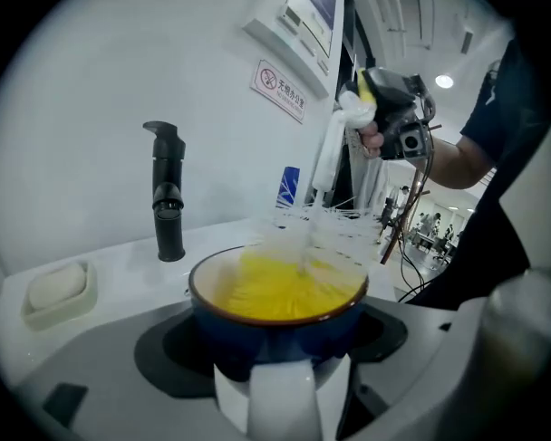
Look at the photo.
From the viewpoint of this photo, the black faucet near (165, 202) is 96 mm away.
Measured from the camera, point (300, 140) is 491 mm away.
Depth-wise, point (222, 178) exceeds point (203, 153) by 56 mm.
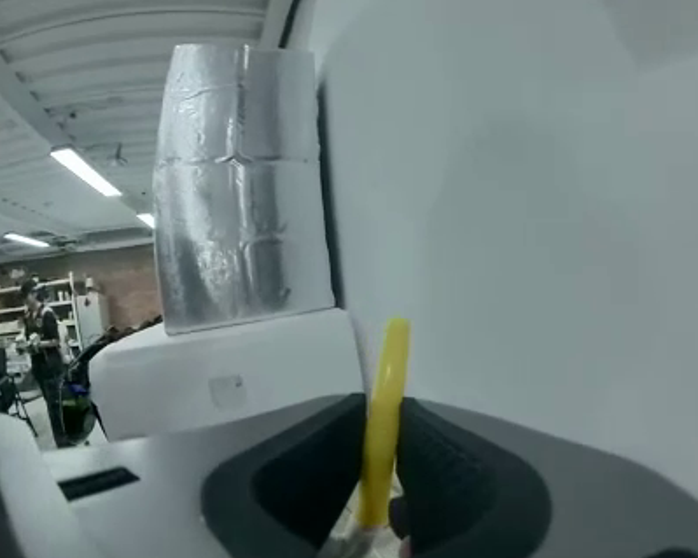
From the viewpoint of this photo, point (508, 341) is 223 mm away.
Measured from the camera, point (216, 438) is 69 mm away.
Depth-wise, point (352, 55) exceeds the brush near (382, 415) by 355 mm.
